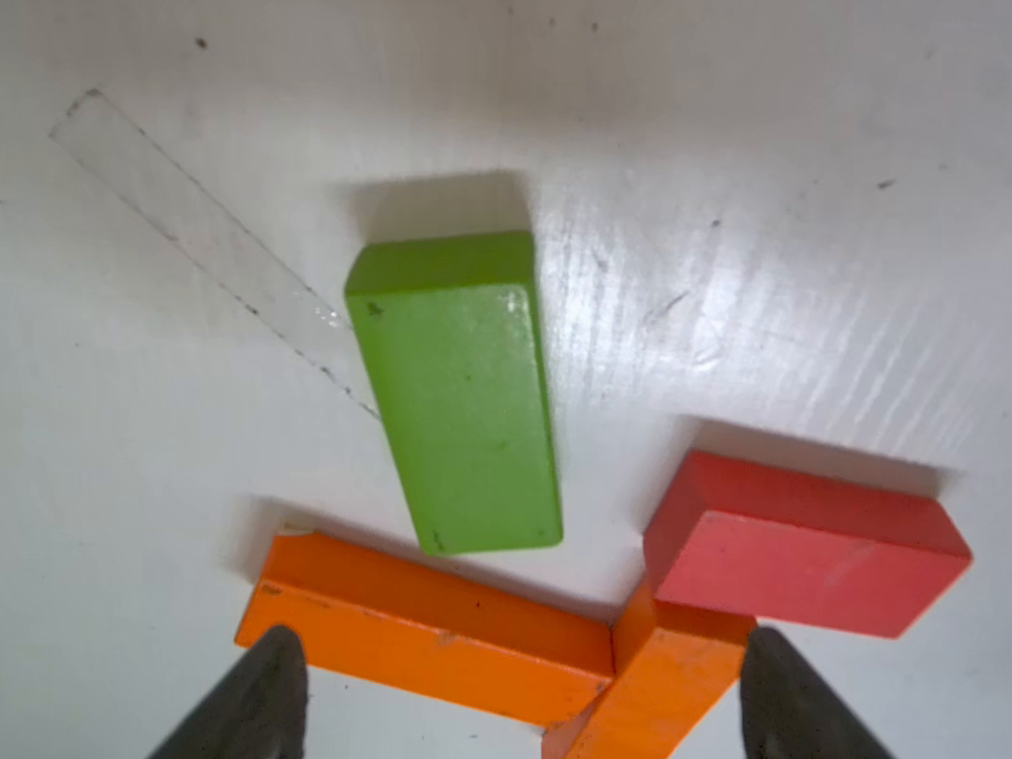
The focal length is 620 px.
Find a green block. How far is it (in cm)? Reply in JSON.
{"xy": [444, 297], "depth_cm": 9.2}
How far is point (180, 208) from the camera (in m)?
0.101
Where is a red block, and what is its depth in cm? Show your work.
Position in the image: (777, 545)
Opposite edges: (653, 520), (954, 580)
Size in the image = √((954 - 653)² + (580 - 520)²) = 307 px
Actual size ≈ 6.2 cm
Depth = focal length × actual size / size in the image = 620 × 6.2 / 307 = 12.5 cm
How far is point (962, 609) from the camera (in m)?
0.158
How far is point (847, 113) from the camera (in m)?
0.091
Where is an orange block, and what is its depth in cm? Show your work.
Position in the image: (394, 622)
Opposite edges: (258, 583), (610, 679)
Size in the image = √((610 - 258)² + (679 - 583)²) = 365 px
Actual size ≈ 8.7 cm
Depth = focal length × actual size / size in the image = 620 × 8.7 / 365 = 14.8 cm
